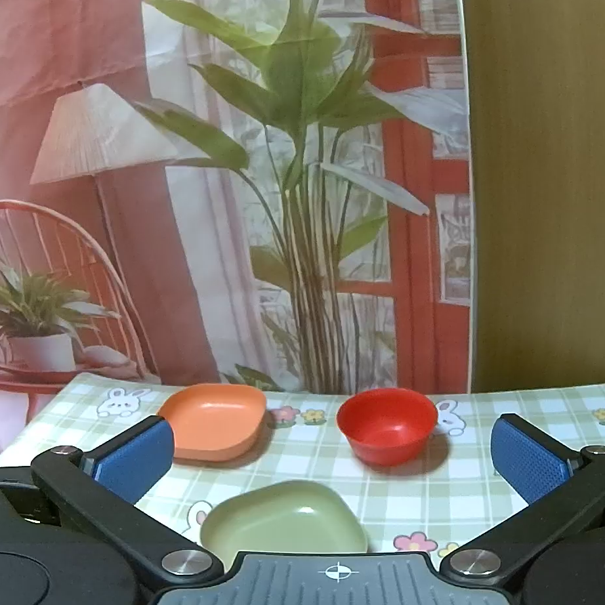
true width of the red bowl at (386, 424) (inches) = 4.4
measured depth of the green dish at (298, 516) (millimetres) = 476
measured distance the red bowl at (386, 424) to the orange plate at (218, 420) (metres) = 0.229
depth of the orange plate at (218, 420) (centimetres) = 64.8
